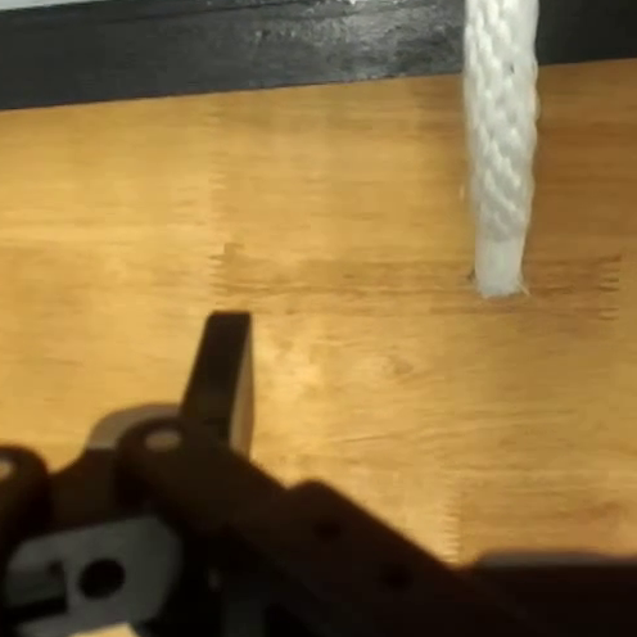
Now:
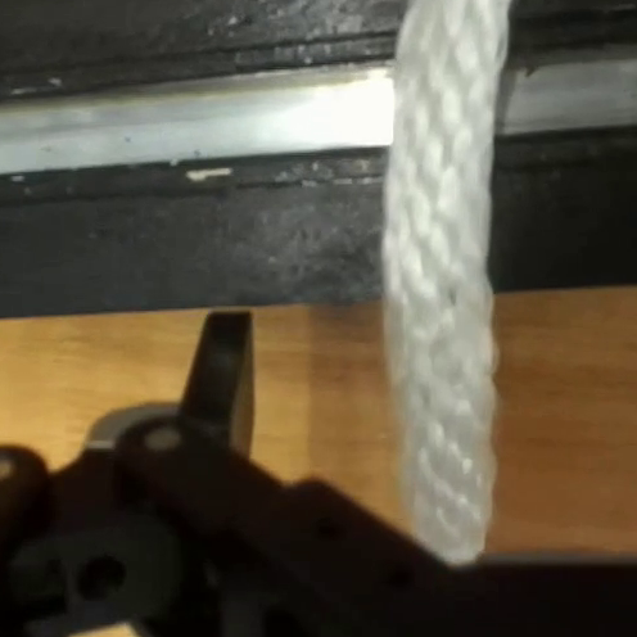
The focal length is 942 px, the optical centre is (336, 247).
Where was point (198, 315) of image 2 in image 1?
[307, 94]
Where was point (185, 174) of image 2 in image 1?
out of view
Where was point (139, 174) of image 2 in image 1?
out of view
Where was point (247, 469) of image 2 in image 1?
on the gripper
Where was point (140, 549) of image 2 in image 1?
on the gripper
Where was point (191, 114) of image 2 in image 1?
out of view
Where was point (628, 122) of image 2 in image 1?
out of view
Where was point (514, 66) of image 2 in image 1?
out of view
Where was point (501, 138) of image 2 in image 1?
out of view
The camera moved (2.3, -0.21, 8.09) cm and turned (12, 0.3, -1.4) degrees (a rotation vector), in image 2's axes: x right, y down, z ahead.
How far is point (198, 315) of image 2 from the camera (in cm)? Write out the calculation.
Same point in image 1: (307, 94)
Lens distortion: small
Without the rotation = (307, 94) rotated by (-12, -0.3, 1.4) degrees = (304, 292)
Shift in x = 304 - 198 = 106 px
Pixels from centre = 304 - 336 = -32 px
Depth = (focal length × move right - pixels from centre × move ahead) / shift = (942 × 2.3 - (-32) × 8.09) / 106 = (2166.6 - (-258.88)) / 106 = 2425.48 / 106 = 22.9 cm
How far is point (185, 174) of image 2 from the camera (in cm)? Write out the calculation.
Same point in image 1: out of view, so can't triangulate
Estimated depth ≈ 16.9 cm
